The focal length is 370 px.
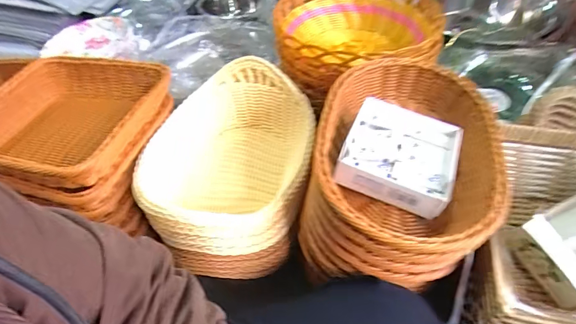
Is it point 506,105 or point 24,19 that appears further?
point 24,19

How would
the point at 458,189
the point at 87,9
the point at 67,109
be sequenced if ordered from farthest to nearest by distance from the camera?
the point at 87,9, the point at 67,109, the point at 458,189

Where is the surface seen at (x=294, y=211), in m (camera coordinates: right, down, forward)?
(0.008, 0.066, 0.486)

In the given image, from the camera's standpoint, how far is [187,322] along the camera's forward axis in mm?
301

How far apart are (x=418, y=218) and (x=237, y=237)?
8.07 inches

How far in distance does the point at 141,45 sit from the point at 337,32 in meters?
0.441

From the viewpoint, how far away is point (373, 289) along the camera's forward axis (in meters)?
0.382

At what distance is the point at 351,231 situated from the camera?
1.219 feet

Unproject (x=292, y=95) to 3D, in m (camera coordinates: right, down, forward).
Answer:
(0.007, -0.106, 0.587)

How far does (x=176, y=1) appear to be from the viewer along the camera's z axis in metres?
0.964

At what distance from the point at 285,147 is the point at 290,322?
29.6 cm

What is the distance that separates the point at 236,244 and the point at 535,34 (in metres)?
0.731

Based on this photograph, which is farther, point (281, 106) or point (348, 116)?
point (281, 106)

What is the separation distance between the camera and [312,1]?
716 mm

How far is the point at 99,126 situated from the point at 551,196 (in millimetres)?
686

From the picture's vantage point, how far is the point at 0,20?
0.969 m

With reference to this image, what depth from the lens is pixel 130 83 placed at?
58.9cm

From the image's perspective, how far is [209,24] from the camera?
35.95 inches

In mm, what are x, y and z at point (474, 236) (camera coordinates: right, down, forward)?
(176, 70, 344)

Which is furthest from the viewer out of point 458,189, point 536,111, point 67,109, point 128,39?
point 128,39

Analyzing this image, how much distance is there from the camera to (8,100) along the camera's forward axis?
0.546m

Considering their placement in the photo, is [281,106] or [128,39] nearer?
[281,106]

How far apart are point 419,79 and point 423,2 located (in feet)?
0.815
